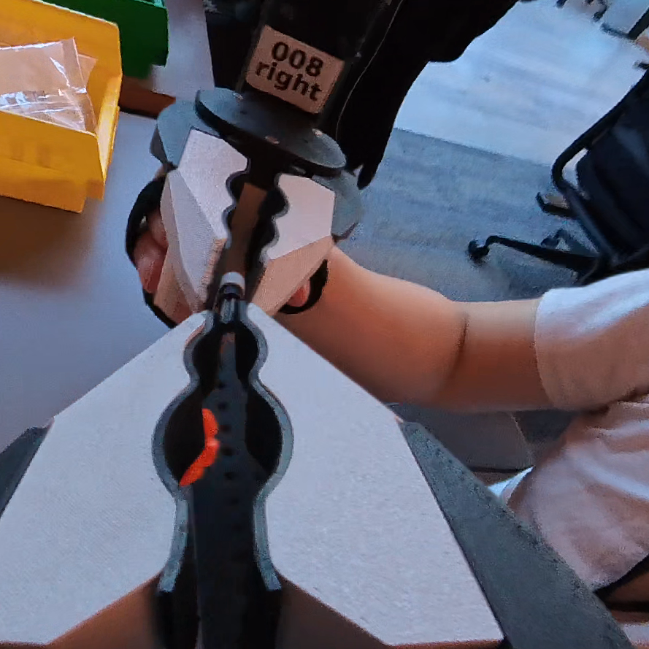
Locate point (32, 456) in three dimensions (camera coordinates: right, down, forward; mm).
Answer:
(-45, 20, 82)

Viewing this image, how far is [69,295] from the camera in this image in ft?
1.67

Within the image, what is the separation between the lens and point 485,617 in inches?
2.68

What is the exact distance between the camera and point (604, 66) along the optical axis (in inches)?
171.80

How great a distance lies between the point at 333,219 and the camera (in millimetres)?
232

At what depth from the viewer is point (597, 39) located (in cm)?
473.6

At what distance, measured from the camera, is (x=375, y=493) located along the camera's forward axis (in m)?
0.08

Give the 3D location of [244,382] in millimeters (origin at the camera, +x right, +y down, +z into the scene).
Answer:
(-18, 13, 125)

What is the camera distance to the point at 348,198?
10.09 inches

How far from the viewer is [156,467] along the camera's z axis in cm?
8.3

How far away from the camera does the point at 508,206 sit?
101.29 inches

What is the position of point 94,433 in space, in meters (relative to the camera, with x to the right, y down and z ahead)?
(-0.037, 0.018, 0.088)
